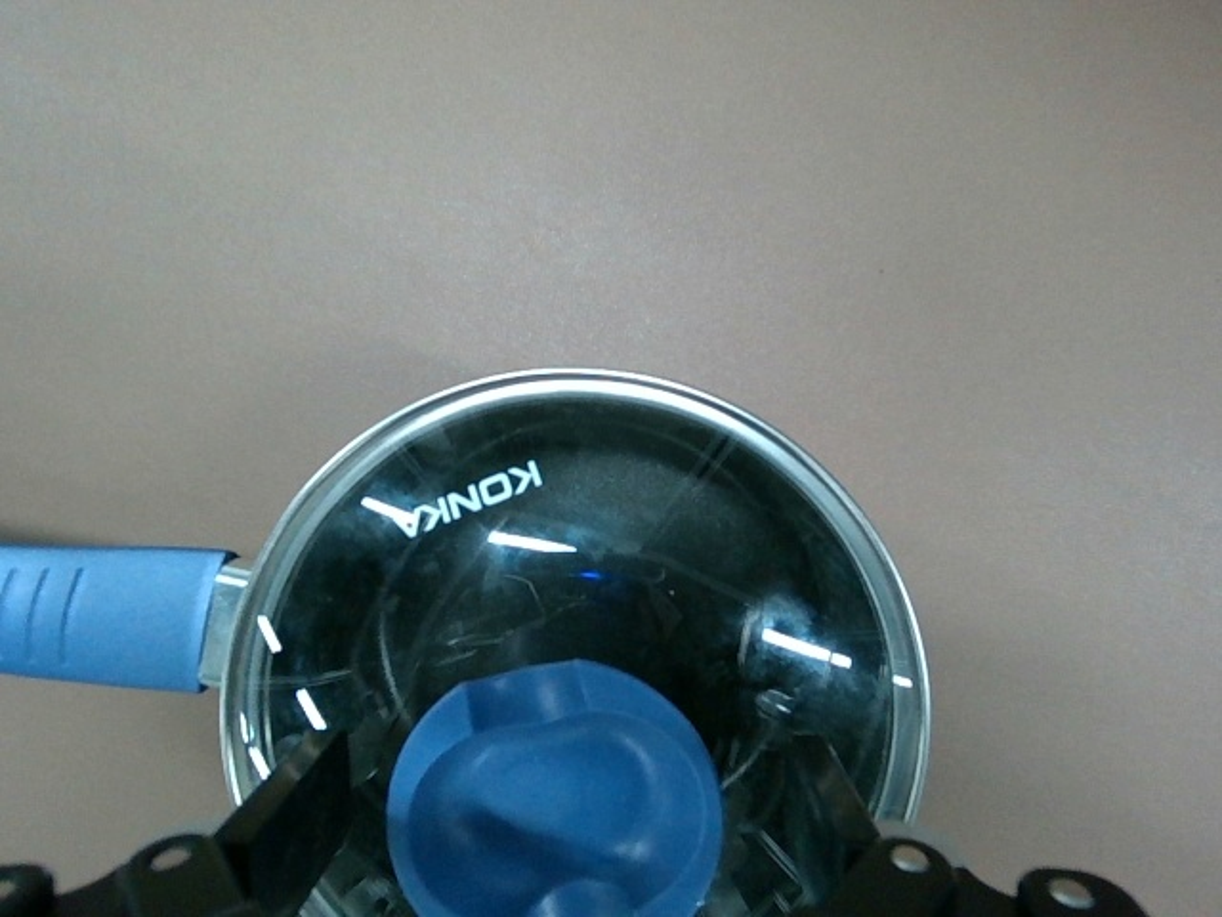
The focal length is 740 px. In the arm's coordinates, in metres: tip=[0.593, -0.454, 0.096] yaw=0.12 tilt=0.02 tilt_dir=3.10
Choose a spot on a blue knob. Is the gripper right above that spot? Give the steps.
Blue knob: pixel (554, 793)
Going straight down, the gripper lands at: (570, 746)
Offset right in the image ≈ 0.000 m
Offset up in the image ≈ 0.007 m, ignoring height (the point only appears below the landing spot because of the viewpoint)
Image right, in the arm's axes = (cos(yaw), sin(yaw)) = (cos(0.12), sin(0.12)) = (0.993, 0.120)
Image up, in the arm's axes = (-sin(yaw), cos(yaw)) = (-0.120, 0.993)
Move = offset right × image right + offset up × image up = 0.000 × (0.993, 0.120) + 0.007 × (-0.120, 0.993) = (-0.001, 0.007) m
Goal = tip + move = (0.593, -0.454) + (-0.001, 0.007) = (0.592, -0.447) m
Length of the move = √((-0.001)² + 0.007²) = 0.007 m
Lined up (within 0.02 m)? 0.007 < 0.02, so yes
